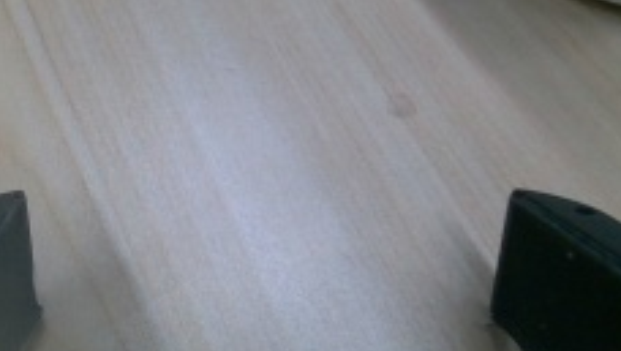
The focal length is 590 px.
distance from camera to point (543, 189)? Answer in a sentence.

It's 4.8 inches away.

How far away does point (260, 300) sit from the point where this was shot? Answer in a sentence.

Its depth is about 4.0 inches.

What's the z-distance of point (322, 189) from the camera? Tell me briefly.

Depth: 4.5 inches.

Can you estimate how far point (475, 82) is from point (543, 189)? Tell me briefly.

About 1.1 inches apart.

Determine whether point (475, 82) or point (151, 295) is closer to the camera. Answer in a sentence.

Point (151, 295) is closer.

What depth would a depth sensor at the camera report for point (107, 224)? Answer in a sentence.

It's roughly 4.2 inches from the lens.

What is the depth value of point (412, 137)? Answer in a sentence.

I'd say 4.9 inches.

